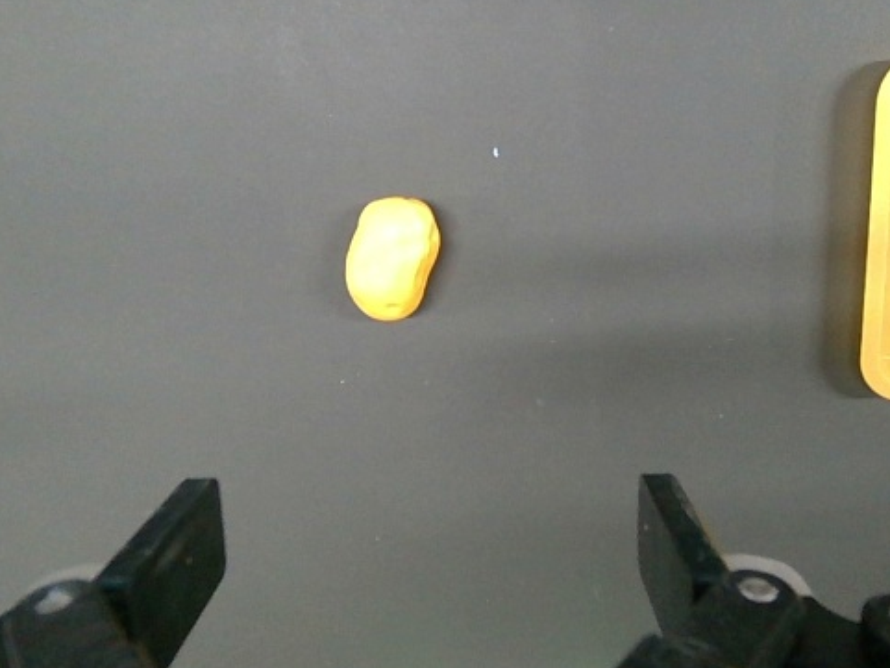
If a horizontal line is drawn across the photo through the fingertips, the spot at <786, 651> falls below it.
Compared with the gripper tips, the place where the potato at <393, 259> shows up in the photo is higher.
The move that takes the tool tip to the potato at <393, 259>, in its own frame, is 5.0 centimeters left, 2.6 centimeters up and 34.8 centimeters forward.
